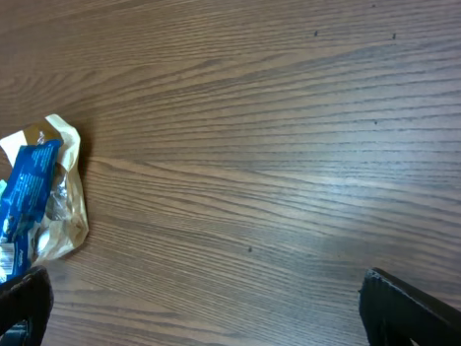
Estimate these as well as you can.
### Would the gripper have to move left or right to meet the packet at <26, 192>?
left

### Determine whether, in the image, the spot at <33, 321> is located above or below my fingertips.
below

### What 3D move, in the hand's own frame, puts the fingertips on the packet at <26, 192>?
210 mm left, 111 mm down and 253 mm forward

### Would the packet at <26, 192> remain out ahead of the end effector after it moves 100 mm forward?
yes

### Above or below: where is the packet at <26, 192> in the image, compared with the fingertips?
above

